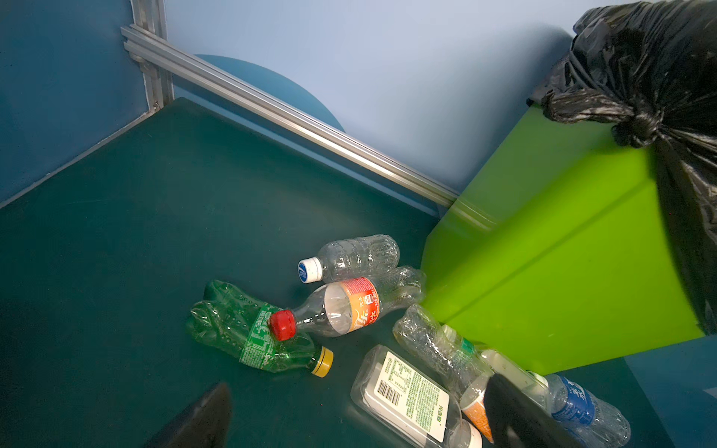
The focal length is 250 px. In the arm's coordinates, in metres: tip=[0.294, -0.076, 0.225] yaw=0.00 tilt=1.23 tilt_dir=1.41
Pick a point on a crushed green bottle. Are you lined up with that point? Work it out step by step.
Crushed green bottle: pixel (248, 329)
Where the gripper would land if lowered straight down: (258, 443)
Offset right in the image ≈ -0.036 m
Offset up in the image ≈ 0.079 m
Image right, in the arm's axes = (cos(yaw), sin(yaw)) = (cos(0.00), sin(0.00)) = (1.000, 0.000)
Image up, in the arm's axes = (-sin(yaw), cos(yaw)) = (0.000, 1.000)
Move = offset right × image right + offset up × image up = -0.036 × (1.000, 0.000) + 0.079 × (0.000, 1.000) = (-0.036, 0.079) m
New position = tip + move = (0.294, -0.076) + (-0.036, 0.079) = (0.258, 0.003) m
Length of the move = √((-0.036)² + 0.079²) = 0.087 m
Lined up (within 0.02 m)? 0.087 ≥ 0.02, so no
